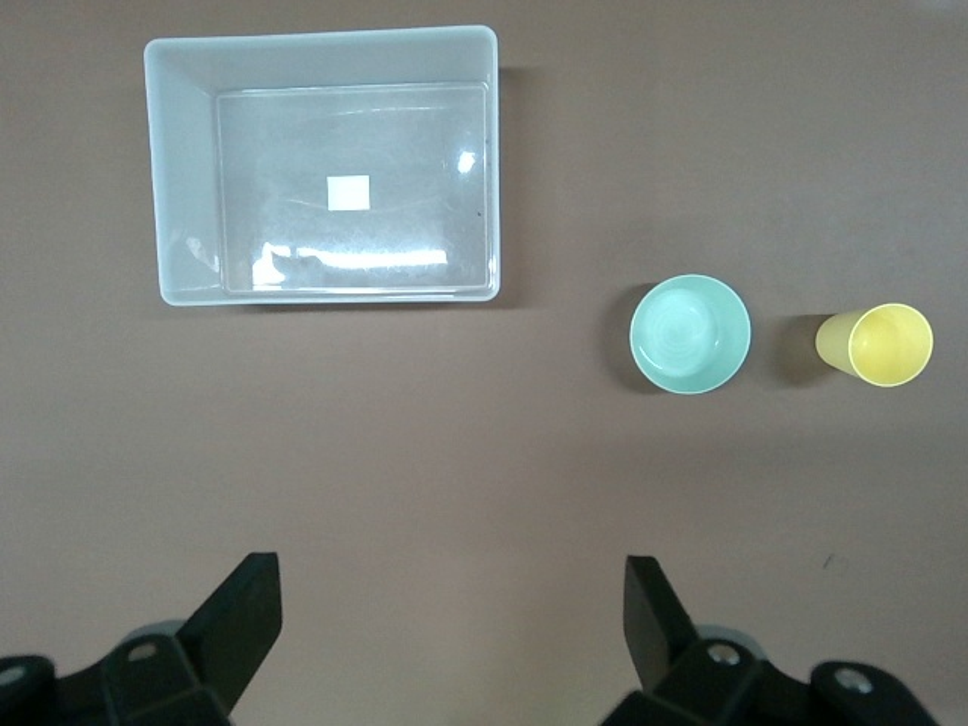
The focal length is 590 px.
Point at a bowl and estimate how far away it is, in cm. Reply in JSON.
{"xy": [690, 324], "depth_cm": 62.4}
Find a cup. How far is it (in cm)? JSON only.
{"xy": [882, 344], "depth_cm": 57.6}
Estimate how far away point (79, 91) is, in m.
0.626
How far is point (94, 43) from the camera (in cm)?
62.0
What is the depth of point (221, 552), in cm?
67.2
